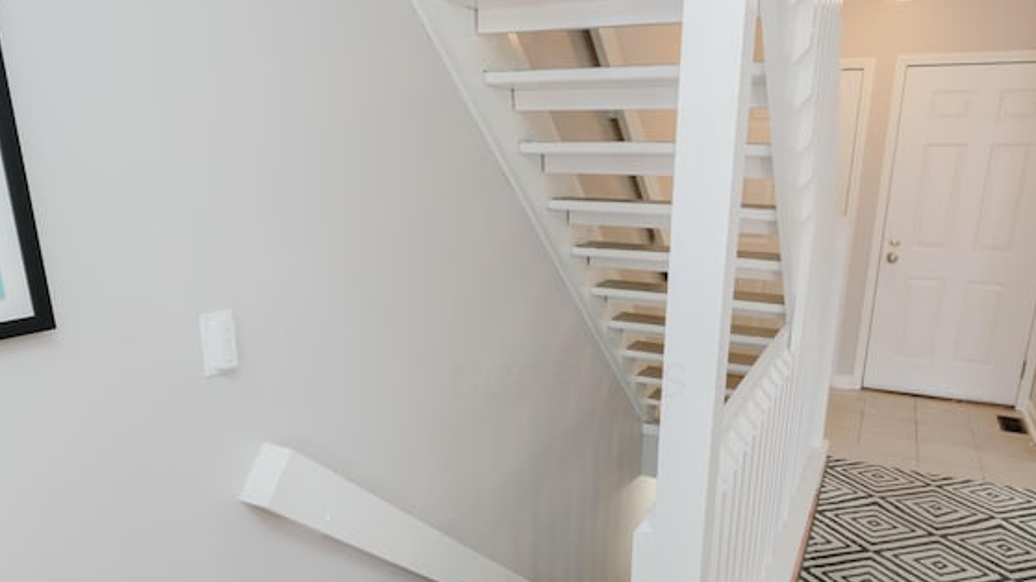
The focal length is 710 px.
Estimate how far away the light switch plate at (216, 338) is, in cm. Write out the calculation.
Edges: (215, 311), (221, 374)
Real size ≈ 11.6 cm
Size in pixels = √((221 − 215)² + (374 − 311)²) = 63 px
Depth = focal length × real size ÷ size in pixels = 710 × 11.6 ÷ 63 = 130.7 cm
